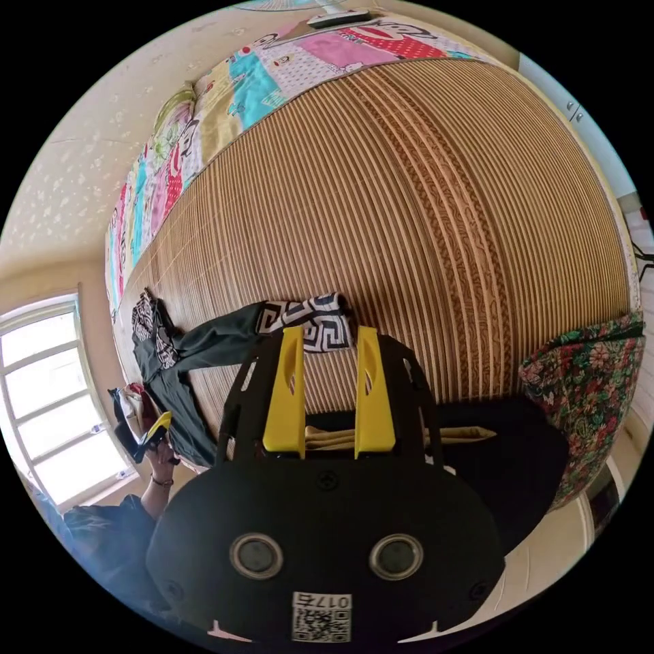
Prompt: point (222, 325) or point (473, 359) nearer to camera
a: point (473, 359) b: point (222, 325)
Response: a

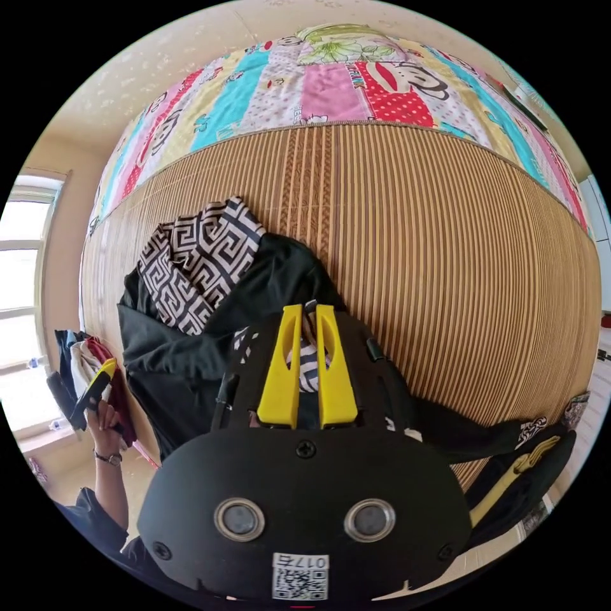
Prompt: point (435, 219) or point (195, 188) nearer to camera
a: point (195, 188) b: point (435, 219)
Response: b

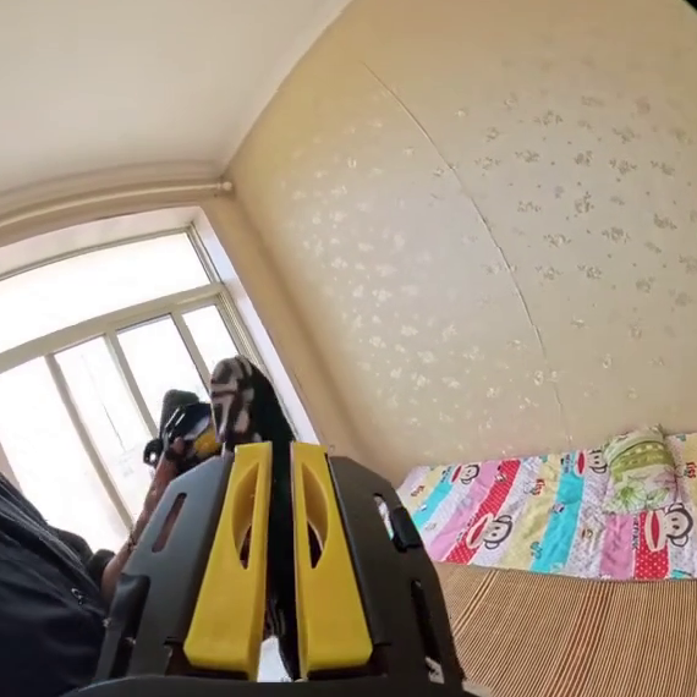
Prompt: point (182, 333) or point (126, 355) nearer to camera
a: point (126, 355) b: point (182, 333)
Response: a

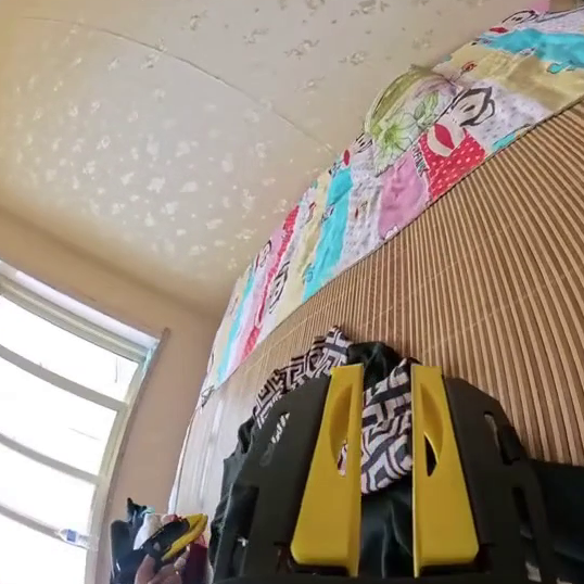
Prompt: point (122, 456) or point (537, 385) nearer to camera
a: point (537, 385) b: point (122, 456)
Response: a

